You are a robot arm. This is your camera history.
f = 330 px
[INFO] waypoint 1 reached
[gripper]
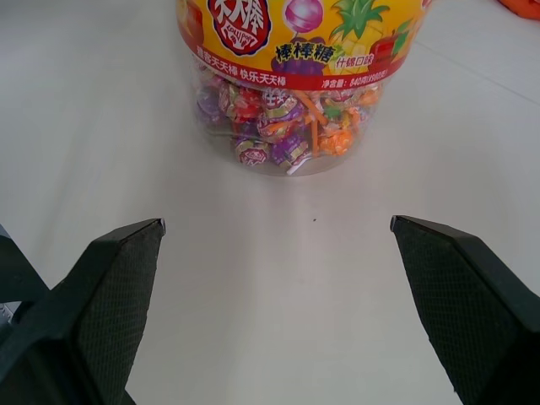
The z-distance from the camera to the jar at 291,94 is 17.1 centimetres.
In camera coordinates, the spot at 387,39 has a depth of 15.3 centimetres.
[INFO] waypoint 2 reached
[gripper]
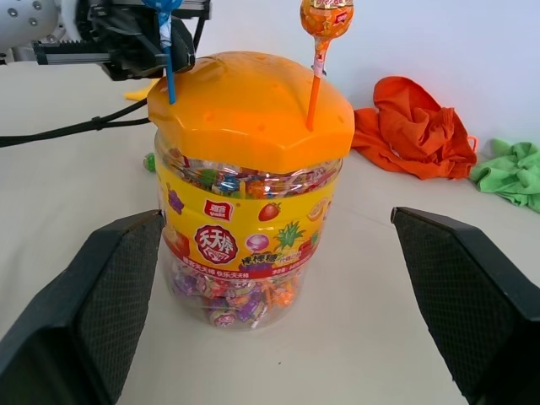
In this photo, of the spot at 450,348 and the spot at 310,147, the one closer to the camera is the spot at 450,348.
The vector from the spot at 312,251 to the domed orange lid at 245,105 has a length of 13.6 centimetres.
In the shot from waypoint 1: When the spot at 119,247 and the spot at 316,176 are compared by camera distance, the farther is the spot at 316,176.
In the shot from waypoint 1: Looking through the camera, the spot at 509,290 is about 6.1 centimetres away.
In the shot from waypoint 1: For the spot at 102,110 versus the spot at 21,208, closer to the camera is the spot at 21,208.
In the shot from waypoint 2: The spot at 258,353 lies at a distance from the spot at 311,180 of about 17.2 centimetres.
